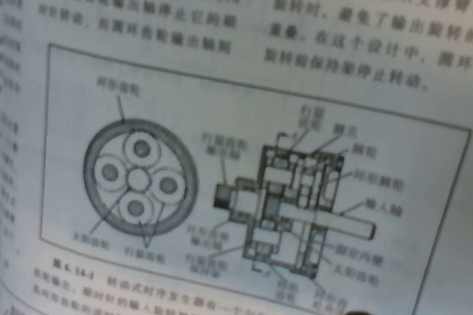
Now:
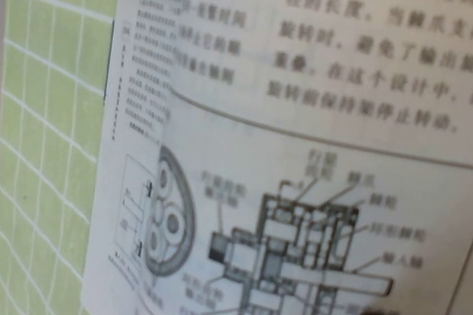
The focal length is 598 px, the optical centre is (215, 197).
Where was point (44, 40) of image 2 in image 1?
out of view
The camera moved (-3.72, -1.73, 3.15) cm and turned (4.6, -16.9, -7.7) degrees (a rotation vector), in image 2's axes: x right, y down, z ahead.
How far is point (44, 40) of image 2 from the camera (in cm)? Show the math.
Match in image 1: out of view, so can't triangulate
Depth ≈ 40.8 cm
